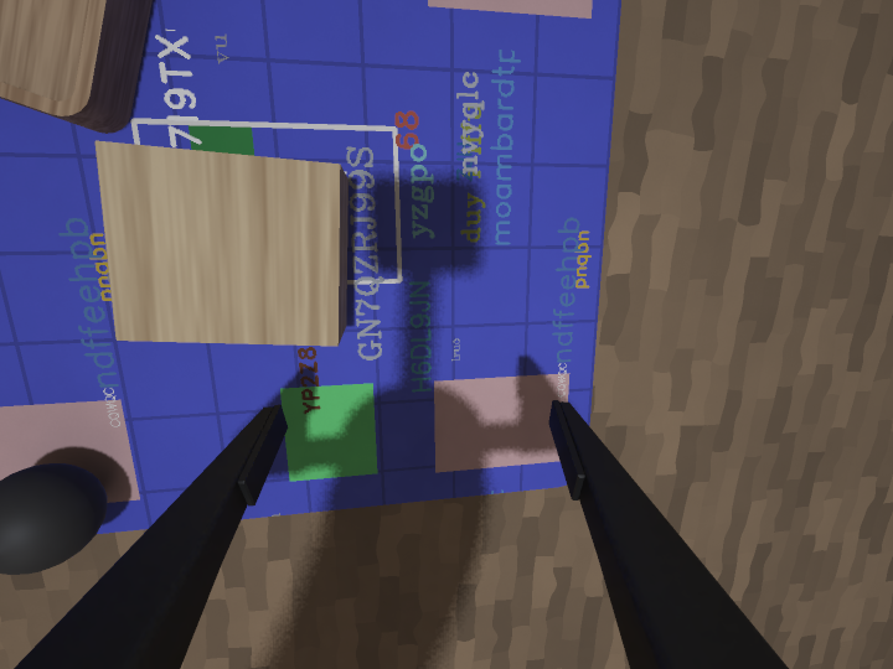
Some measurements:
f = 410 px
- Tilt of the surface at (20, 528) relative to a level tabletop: 30°
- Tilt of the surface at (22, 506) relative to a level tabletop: 49°
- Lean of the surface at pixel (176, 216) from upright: 90°
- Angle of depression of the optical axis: 74°
